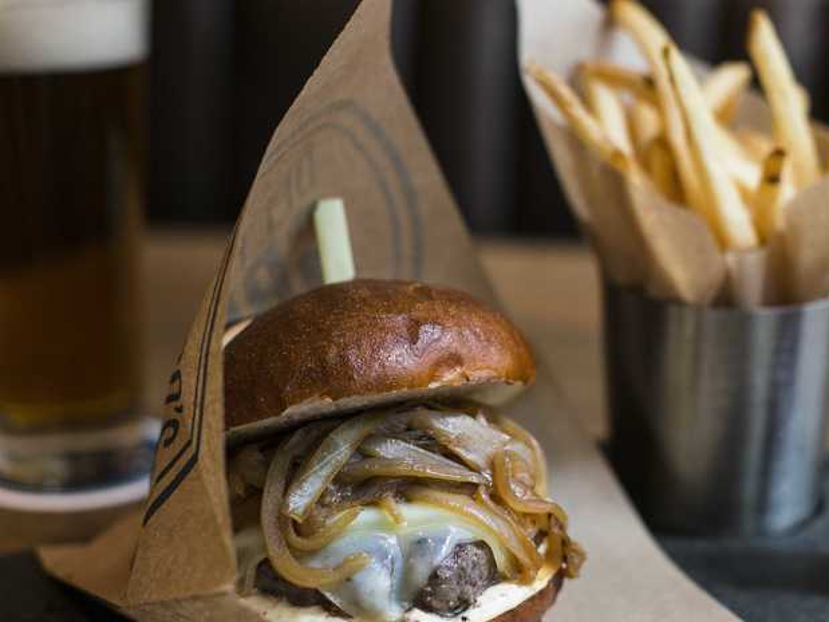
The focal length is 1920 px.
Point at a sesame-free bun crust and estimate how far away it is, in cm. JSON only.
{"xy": [367, 354], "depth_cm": 61.4}
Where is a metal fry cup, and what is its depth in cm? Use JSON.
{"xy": [722, 410], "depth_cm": 75.1}
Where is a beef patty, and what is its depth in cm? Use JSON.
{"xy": [431, 597], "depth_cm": 60.9}
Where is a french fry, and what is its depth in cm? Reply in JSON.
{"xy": [707, 160], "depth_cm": 72.2}
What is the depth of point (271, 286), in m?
0.77
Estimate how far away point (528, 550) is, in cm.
62.9
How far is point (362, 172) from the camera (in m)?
0.76
